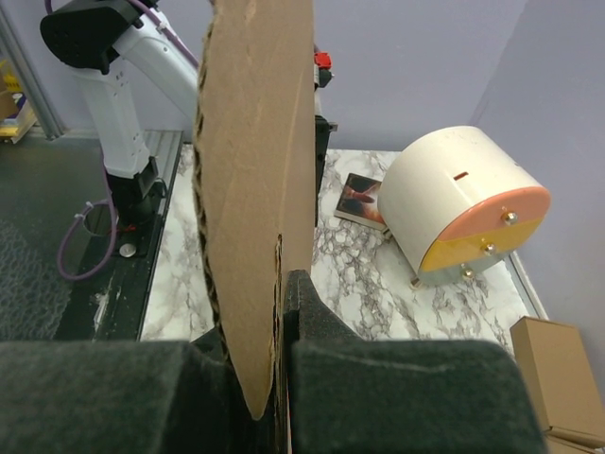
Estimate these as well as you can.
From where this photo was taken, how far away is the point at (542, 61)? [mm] 731
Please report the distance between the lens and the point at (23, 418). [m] 0.030
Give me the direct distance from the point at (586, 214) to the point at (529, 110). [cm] 26.0
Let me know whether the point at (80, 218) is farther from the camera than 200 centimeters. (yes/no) No.
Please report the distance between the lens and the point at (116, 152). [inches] 23.5
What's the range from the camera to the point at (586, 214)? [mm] 634
